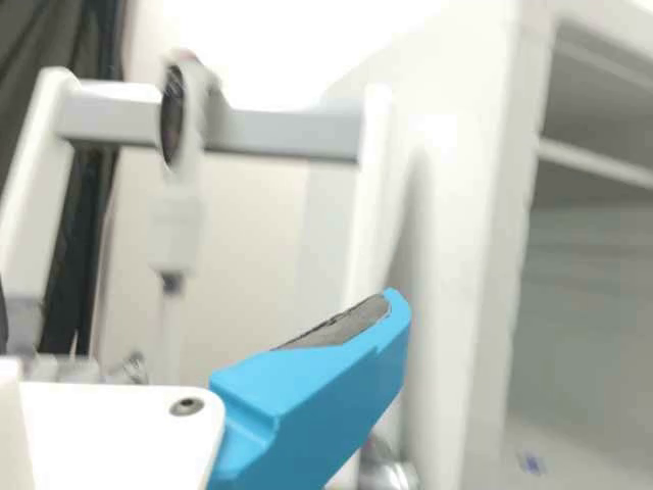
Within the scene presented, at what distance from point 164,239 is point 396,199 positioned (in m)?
0.197

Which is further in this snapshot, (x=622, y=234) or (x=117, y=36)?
(x=117, y=36)

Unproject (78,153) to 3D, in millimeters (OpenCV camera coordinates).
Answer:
(-664, -240, 1182)

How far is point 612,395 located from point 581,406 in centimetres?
4.1

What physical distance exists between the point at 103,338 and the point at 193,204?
1.034 m

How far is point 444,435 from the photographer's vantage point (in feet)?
1.008

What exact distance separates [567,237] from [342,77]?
0.347 meters

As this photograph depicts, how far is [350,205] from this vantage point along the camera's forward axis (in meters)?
0.470

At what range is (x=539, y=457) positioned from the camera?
43.9 cm

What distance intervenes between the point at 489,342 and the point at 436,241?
82 mm

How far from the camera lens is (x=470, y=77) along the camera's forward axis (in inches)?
12.64

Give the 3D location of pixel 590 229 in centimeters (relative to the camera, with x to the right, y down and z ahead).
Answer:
(31.4, -1.9, 54.4)

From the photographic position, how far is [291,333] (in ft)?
1.956

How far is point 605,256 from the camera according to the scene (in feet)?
1.714

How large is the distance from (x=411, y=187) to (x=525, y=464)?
0.283m

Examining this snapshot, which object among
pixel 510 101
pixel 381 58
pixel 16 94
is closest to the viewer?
pixel 510 101

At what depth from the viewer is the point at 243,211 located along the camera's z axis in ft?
3.890

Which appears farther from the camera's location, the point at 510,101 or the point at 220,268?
the point at 220,268

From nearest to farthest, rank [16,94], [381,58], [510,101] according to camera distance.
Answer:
1. [510,101]
2. [381,58]
3. [16,94]

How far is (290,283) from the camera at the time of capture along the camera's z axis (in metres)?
1.161

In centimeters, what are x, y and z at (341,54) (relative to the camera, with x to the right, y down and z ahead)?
(2.7, -48.5, 114.0)

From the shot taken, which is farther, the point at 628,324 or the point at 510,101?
the point at 628,324

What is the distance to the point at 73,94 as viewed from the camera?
1.212ft
